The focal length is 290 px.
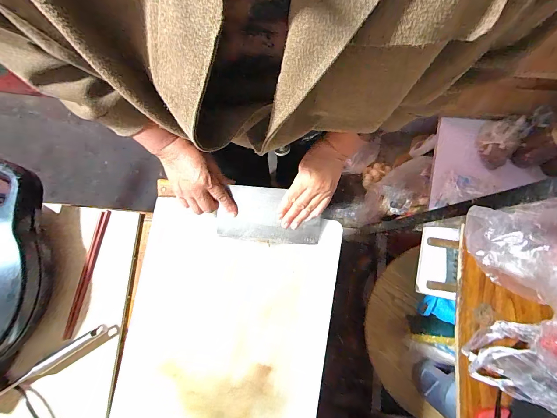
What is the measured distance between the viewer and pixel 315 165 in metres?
0.469

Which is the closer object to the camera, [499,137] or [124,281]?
[124,281]

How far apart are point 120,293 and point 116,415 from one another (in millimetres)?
206

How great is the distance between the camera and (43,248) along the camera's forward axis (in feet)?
1.638

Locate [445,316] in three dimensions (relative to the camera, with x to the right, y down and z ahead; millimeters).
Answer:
(473, 303, 816)

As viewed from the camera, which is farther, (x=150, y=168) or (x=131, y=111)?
(x=150, y=168)

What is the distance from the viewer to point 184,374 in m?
0.514

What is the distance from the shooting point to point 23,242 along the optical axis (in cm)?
46.3

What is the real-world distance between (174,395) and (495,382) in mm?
614

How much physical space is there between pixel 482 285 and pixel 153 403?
2.374 feet

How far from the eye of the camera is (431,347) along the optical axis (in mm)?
844

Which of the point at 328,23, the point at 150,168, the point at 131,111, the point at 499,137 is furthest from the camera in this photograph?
the point at 150,168

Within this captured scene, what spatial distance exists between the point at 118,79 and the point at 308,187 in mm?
316

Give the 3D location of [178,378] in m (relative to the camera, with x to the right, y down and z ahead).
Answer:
(-0.177, 0.300, 0.512)

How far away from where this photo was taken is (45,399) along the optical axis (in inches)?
20.14

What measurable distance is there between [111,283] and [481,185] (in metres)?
0.919

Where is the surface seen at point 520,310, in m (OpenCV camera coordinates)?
(0.550, 0.230, 0.655)

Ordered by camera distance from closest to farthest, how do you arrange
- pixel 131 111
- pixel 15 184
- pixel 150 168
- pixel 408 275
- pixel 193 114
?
pixel 193 114 → pixel 131 111 → pixel 15 184 → pixel 408 275 → pixel 150 168

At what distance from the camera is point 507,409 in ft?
1.778

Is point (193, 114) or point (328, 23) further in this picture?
point (193, 114)

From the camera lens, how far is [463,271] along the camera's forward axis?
66.0cm

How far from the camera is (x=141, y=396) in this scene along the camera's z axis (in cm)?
51.0

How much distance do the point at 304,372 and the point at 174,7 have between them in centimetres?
52.7
